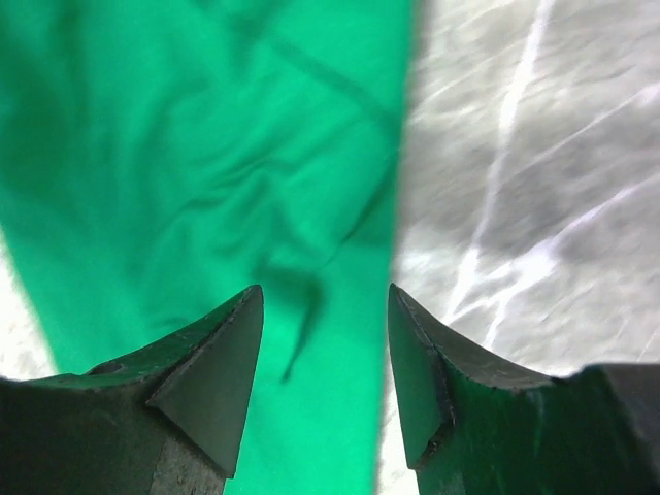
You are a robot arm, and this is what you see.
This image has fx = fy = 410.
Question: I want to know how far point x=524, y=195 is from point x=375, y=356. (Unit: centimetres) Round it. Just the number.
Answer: 10

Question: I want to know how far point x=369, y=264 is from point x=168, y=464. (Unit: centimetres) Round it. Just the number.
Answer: 13

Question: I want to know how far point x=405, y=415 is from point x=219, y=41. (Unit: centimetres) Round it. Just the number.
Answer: 16

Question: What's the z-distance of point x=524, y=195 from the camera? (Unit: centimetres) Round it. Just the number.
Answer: 16

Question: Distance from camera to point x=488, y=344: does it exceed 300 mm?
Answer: no

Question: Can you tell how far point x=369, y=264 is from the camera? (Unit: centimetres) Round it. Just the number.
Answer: 19

